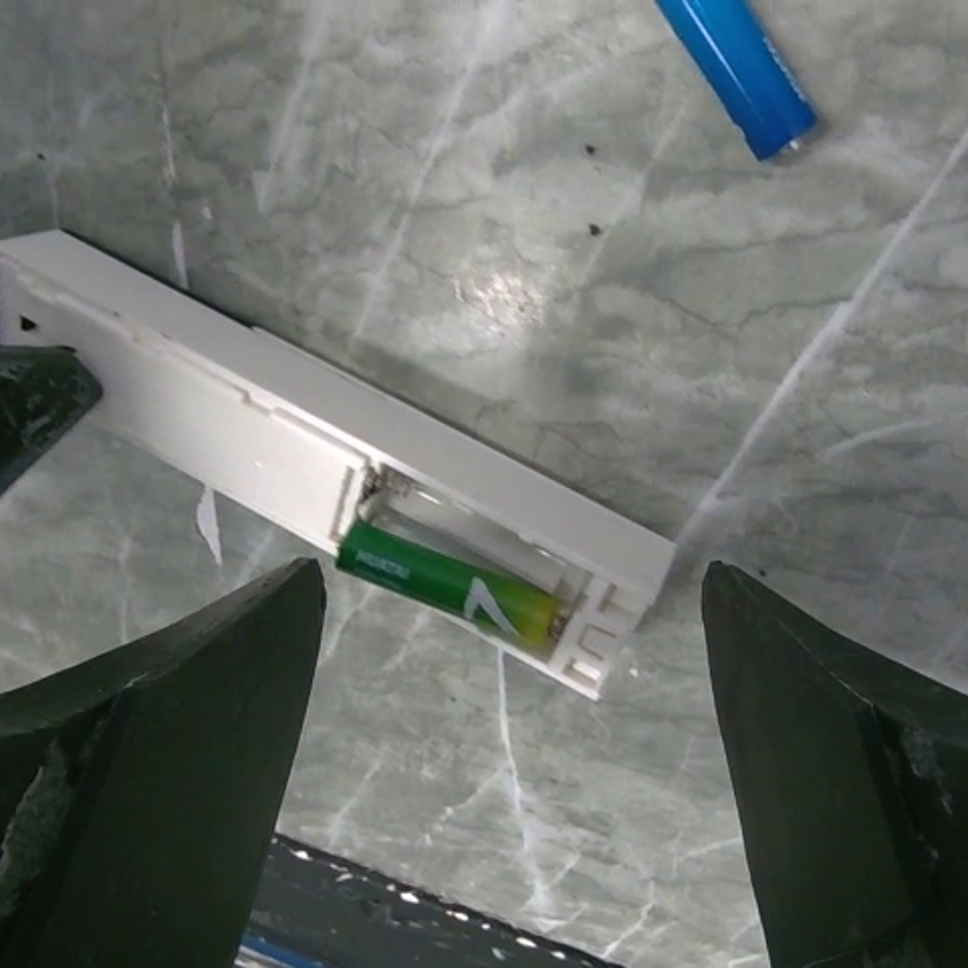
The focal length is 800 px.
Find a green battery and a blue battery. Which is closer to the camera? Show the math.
Green battery: at (480, 595), depth ~ 15.1 cm
Blue battery: at (722, 35), depth ~ 11.3 cm
Compare the depths: 11.3 < 15.1
Closer: blue battery
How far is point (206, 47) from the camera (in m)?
0.15
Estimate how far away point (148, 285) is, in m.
0.17
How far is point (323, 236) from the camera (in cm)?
15.8
